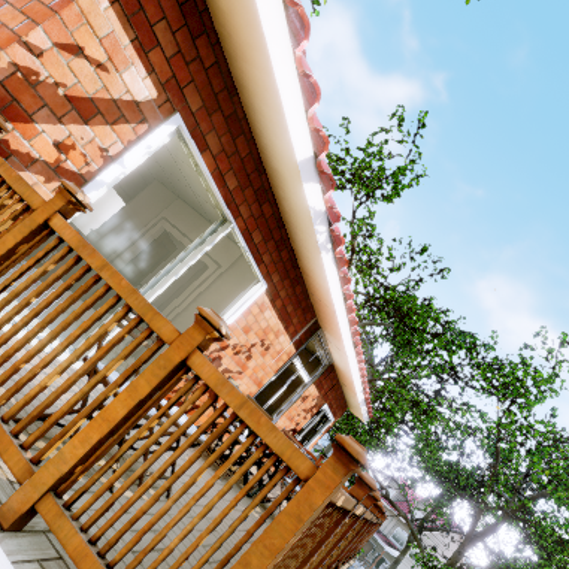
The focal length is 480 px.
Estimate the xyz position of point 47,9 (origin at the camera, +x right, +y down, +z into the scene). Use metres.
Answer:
(-1.37, -1.60, 3.07)

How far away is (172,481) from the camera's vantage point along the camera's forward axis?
70.5 inches

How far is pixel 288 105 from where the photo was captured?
3.87m

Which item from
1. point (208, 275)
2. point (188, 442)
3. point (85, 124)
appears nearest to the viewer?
point (188, 442)

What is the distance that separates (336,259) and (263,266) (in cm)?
103

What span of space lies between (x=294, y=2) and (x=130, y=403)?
9.06 ft

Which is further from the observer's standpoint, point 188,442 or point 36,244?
point 36,244

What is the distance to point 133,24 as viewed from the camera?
3.37m

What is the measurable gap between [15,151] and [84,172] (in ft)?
1.61

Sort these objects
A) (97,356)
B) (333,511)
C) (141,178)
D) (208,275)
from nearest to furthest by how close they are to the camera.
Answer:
(97,356) < (333,511) < (208,275) < (141,178)

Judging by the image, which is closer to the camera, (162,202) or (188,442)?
(188,442)

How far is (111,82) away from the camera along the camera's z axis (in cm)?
348

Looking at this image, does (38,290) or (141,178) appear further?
(141,178)

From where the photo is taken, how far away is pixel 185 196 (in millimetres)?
9729

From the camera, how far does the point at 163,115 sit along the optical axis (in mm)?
3916

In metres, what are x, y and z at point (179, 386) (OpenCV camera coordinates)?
(-1.36, 1.38, 6.47)

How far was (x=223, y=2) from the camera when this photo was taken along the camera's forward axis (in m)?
3.43

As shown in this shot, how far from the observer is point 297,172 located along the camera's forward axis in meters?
4.52

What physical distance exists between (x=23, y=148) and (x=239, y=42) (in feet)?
5.43

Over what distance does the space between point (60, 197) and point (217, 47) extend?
6.68ft

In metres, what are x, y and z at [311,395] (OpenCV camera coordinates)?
(0.66, 2.58, 10.88)

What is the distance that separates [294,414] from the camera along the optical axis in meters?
10.8

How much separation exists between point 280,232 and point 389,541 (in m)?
46.4
